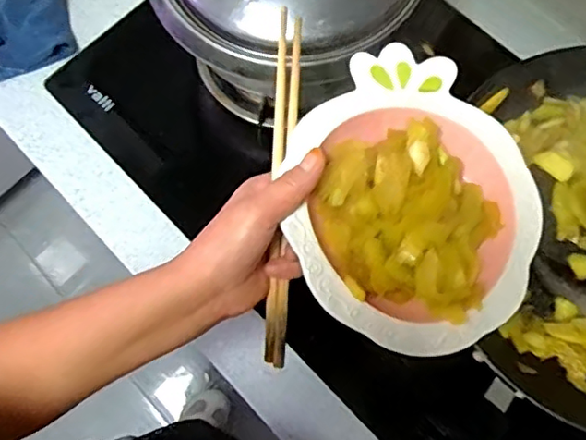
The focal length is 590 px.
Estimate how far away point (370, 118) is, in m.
0.379
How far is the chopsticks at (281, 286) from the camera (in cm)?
39.7
